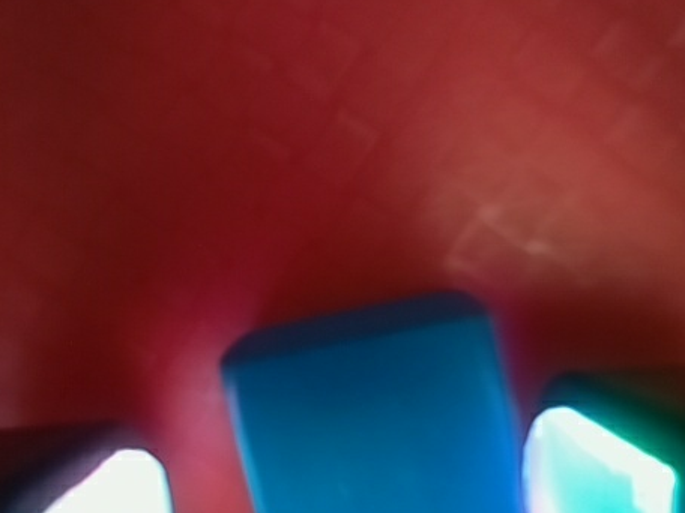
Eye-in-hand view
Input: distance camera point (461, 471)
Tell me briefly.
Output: About 2.4 inches from the camera.
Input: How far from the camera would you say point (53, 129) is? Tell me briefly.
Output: That's 2.7 inches.
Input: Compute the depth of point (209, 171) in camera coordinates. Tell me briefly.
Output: It's about 2.7 inches away.
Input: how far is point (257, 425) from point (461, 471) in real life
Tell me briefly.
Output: Looks like 1.1 inches.
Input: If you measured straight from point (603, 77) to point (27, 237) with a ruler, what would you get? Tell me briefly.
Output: That's roughly 3.3 inches.
